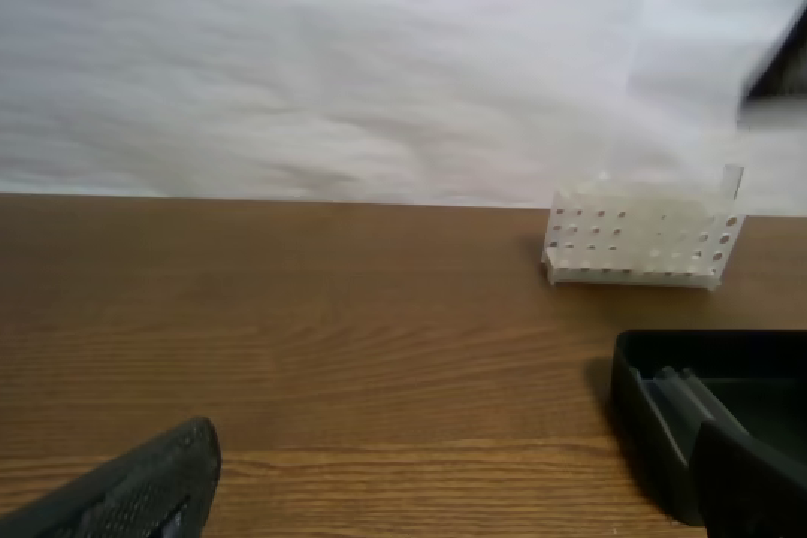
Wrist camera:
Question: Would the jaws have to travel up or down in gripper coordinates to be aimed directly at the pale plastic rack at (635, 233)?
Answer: Shift down.

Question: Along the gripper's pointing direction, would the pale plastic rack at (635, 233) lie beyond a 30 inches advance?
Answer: no

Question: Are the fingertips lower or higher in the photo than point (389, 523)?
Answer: In the photo, the fingertips appear higher than point (389, 523).

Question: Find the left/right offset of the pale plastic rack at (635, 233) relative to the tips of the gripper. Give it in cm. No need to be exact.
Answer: That's 17 centimeters right.

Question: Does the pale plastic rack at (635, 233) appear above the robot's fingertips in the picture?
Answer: Yes.

